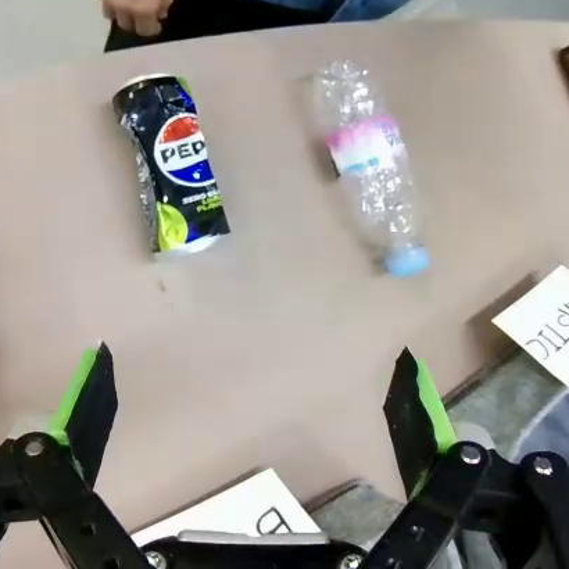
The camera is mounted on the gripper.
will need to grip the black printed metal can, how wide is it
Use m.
0.047
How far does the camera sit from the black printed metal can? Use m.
0.317
